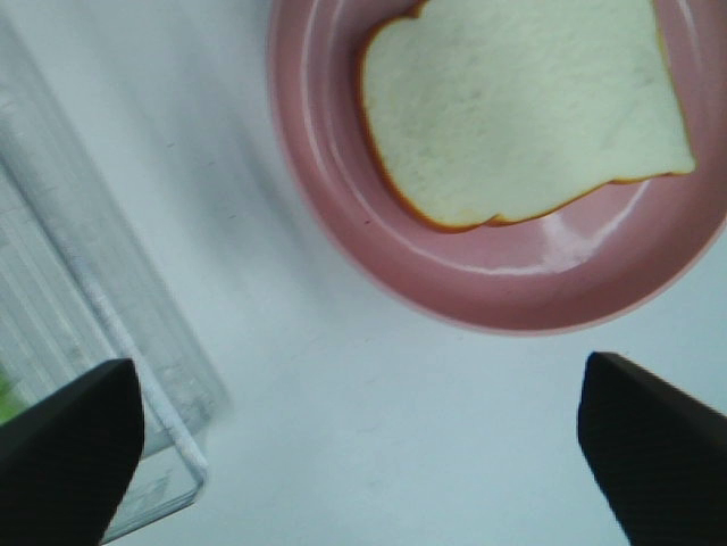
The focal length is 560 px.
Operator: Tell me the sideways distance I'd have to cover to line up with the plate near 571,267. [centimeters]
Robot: 9.9 cm right
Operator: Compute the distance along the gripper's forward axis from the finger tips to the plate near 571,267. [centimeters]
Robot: ~13.5 cm
